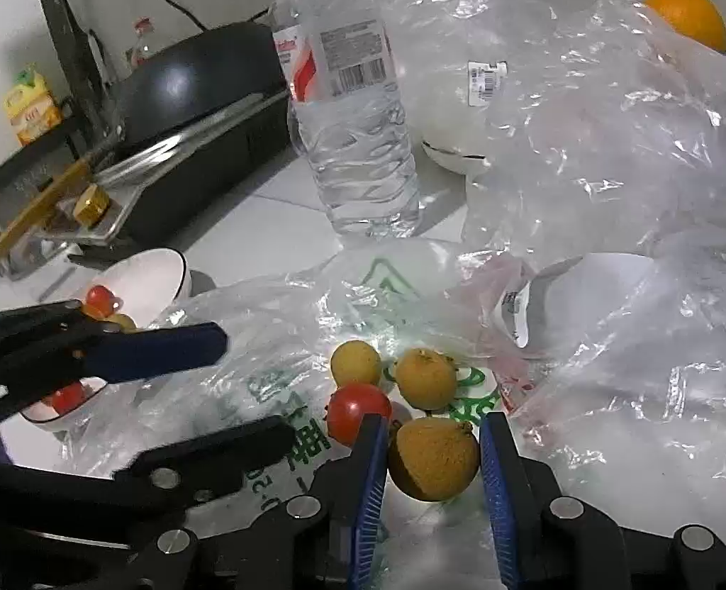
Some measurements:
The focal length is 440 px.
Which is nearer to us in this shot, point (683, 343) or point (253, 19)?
Point (683, 343)
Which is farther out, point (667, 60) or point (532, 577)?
Point (667, 60)
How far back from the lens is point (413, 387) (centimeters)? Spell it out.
Eighteen centimetres
